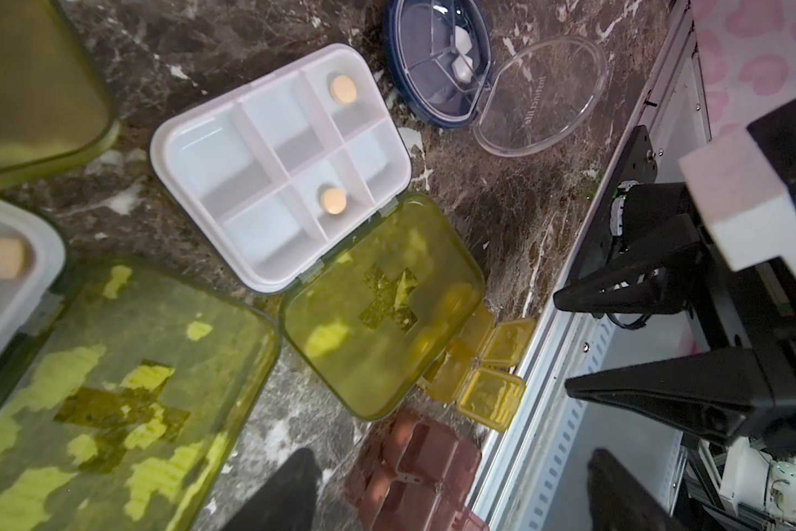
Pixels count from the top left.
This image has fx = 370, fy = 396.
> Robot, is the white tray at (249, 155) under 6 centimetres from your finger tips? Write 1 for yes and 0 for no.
0
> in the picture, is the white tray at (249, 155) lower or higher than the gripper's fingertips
higher
